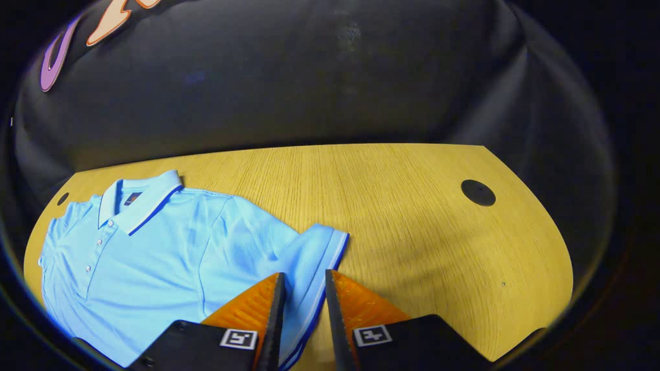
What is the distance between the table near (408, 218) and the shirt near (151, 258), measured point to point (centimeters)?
26.6 cm
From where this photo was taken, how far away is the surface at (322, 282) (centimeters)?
13.8 cm
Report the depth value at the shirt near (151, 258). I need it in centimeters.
13.4 cm
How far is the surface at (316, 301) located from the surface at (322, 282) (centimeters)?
1.8 cm
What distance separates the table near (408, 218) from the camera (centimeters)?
20.0 cm
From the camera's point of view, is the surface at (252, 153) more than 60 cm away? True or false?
false
